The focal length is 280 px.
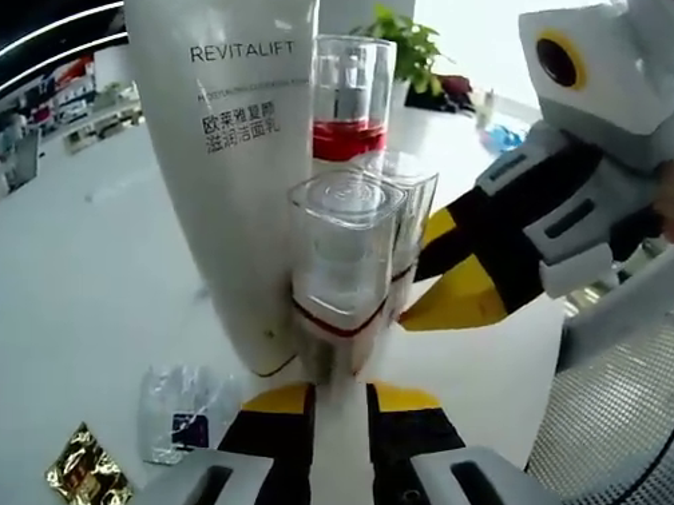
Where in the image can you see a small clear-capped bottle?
[341,269]

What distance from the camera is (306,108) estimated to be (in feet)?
0.26

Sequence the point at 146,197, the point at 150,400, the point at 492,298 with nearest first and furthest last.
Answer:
the point at 492,298
the point at 150,400
the point at 146,197

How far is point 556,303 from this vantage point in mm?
205

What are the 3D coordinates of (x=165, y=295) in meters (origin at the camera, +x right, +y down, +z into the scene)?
(-0.136, 0.033, 0.193)

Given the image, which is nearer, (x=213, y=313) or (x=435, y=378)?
(x=435, y=378)

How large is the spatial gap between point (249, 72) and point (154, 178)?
1.359 feet

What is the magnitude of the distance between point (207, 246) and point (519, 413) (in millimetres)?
194

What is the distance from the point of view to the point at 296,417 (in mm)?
83

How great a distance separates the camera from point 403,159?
10.1cm

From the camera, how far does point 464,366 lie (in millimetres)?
162

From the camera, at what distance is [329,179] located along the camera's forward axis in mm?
86

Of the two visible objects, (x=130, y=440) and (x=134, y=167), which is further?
(x=134, y=167)

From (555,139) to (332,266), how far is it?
13.0 centimetres

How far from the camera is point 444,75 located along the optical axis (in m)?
1.08

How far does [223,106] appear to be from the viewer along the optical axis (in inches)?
2.18

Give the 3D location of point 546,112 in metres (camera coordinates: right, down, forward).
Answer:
(0.109, -0.074, 0.104)

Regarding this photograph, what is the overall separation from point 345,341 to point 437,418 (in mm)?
41
